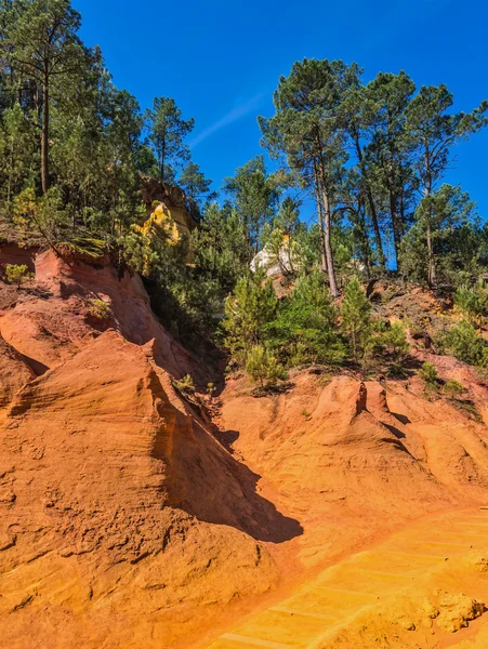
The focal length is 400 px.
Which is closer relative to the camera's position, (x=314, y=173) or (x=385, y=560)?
(x=385, y=560)

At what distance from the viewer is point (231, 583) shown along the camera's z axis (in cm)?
677

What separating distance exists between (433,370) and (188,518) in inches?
588

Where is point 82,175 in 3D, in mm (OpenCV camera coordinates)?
(-7697, -7103, 19266)

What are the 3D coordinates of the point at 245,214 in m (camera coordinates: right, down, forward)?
(0.10, -9.73, 35.75)

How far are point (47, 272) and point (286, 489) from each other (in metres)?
10.00

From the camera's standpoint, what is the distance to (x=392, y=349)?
20.5m

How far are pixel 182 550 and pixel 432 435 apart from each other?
11.2 m

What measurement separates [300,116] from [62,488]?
88.1ft

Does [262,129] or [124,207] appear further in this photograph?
[262,129]

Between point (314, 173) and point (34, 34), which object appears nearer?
point (34, 34)

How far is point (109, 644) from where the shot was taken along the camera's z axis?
5.18 meters

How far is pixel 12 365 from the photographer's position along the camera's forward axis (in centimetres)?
742

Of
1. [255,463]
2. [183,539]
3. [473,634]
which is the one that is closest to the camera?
[473,634]

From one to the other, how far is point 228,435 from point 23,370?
8212 millimetres

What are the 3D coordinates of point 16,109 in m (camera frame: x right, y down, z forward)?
(-10.36, -9.79, 18.39)

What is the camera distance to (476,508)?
11766mm

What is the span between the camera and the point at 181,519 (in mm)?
7121

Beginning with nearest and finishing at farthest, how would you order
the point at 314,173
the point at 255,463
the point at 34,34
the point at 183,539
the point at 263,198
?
the point at 183,539, the point at 255,463, the point at 34,34, the point at 314,173, the point at 263,198

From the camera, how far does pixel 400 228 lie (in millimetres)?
34219

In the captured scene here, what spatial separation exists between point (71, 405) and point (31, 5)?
65.8ft

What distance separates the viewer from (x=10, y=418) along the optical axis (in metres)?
6.89

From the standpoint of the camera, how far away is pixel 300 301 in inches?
819
